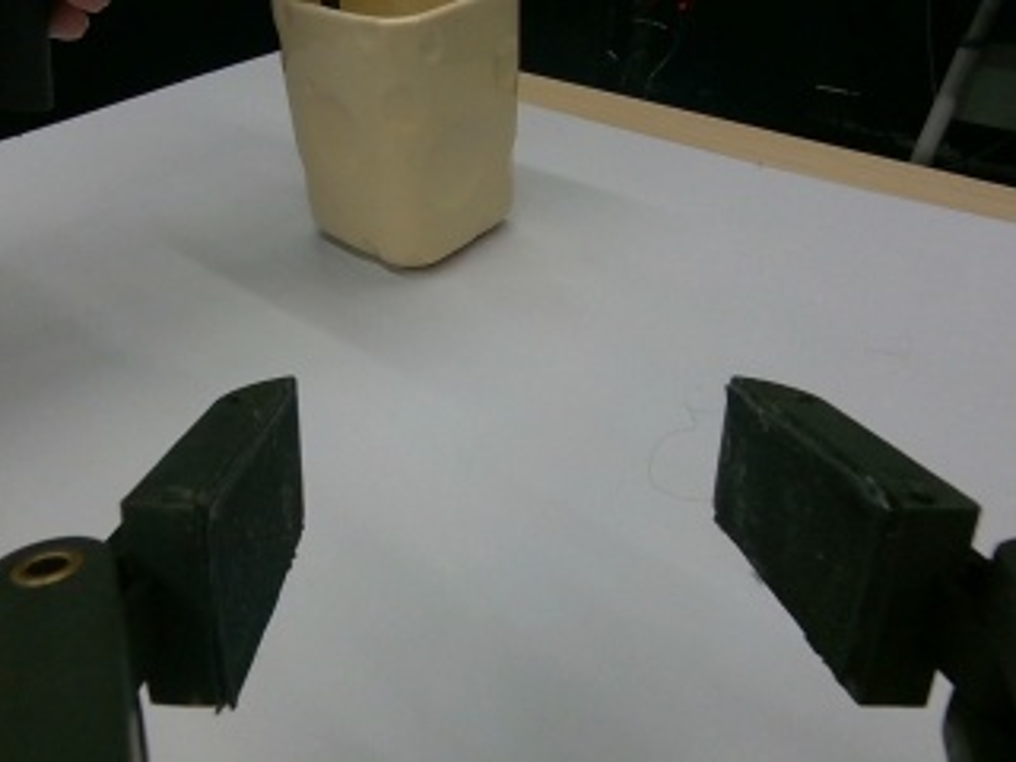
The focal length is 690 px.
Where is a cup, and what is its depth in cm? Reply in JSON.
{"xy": [401, 68], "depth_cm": 25.1}
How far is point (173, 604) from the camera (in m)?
0.068
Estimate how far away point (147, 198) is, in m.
0.385
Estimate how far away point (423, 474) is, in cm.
22.7
